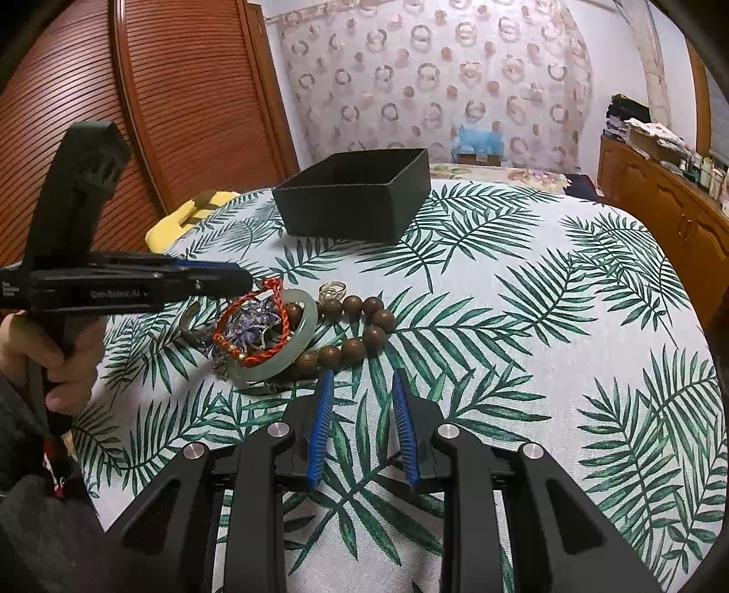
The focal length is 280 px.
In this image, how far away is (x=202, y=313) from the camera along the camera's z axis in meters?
0.224

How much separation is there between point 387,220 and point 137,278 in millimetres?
188

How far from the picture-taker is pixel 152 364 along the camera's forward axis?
0.187m

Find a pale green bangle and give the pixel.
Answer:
(291, 351)

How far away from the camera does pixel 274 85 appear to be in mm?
1598

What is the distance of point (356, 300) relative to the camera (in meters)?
0.181

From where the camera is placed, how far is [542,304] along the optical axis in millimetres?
162

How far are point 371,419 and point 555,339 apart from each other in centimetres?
11.8

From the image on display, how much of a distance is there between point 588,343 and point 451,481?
139 mm

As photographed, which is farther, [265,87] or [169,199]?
[265,87]

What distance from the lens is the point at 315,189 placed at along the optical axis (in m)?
0.233

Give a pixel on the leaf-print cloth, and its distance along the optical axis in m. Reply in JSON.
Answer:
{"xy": [547, 319], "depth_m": 0.152}

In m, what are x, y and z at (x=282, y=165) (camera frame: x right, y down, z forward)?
(-0.426, -0.754, 1.312)

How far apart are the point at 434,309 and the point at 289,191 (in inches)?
6.91

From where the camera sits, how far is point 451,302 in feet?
0.589

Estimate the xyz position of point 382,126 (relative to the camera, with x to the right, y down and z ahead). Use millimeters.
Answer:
(147, -1373, 1807)

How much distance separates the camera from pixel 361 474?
4.42 inches

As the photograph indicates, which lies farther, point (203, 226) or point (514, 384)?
point (203, 226)

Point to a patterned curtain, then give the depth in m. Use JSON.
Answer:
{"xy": [433, 77], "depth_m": 1.425}

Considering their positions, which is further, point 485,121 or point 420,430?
point 485,121

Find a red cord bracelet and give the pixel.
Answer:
(254, 319)
